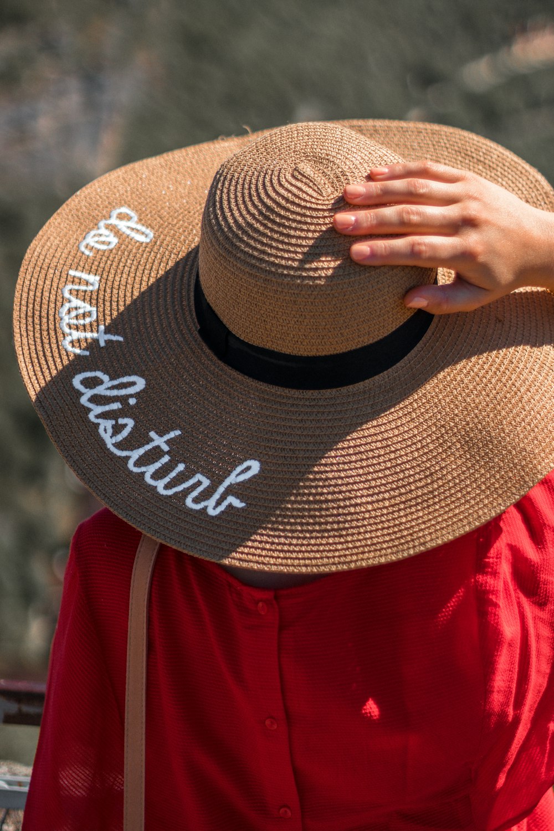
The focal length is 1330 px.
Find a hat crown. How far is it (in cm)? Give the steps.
Location: (297, 245)
Endpoints: (271, 132), (322, 353)
Apparent size = √((322 - 271)² + (353 - 132)²) = 227 px
Actual size ≈ 17.2 cm
Distance from the camera = focal length × actual size / apparent size = 1330 × 17.2 / 227 = 100.8 cm
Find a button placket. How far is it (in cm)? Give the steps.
Location: (274, 719)
Endpoints: (259, 596), (291, 830)
Apparent size = √((291 - 259)² + (830 - 596)²) = 236 px
Actual size ≈ 19.3 cm
Distance from the camera = focal length × actual size / apparent size = 1330 × 19.3 / 236 = 108.8 cm
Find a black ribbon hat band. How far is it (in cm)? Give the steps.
Location: (307, 364)
Endpoints: (204, 342), (405, 355)
Apparent size = √((405 - 204)² + (355 - 342)²) = 201 px
Actual size ≈ 15.6 cm
Distance from the camera = focal length × actual size / apparent size = 1330 × 15.6 / 201 = 103.2 cm
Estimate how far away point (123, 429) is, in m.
1.07
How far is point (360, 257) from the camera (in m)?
0.97
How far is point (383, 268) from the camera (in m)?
0.99
